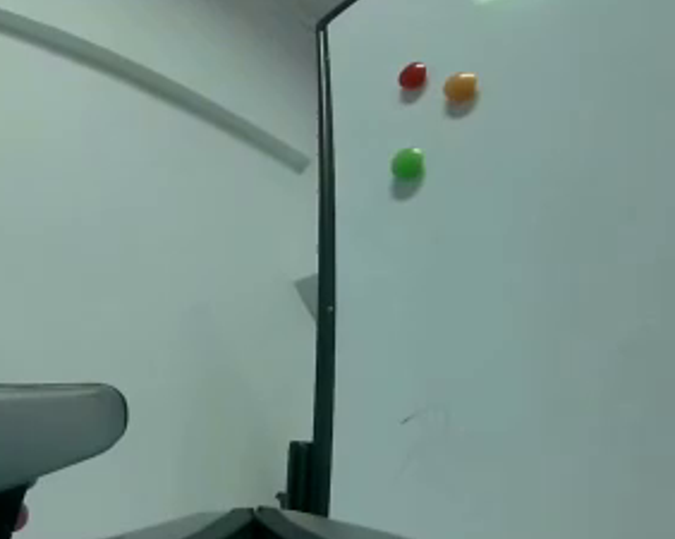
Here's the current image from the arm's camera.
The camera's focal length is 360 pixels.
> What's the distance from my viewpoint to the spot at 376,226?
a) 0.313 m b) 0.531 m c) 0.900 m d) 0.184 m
a)
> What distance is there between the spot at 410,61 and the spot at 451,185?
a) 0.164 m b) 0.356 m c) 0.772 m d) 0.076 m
a)
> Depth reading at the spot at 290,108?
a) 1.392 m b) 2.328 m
a)
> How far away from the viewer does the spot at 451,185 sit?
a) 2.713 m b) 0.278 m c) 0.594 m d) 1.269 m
b)
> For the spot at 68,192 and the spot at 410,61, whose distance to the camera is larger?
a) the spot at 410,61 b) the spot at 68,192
b)
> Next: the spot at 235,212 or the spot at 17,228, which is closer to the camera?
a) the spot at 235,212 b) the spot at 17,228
b)
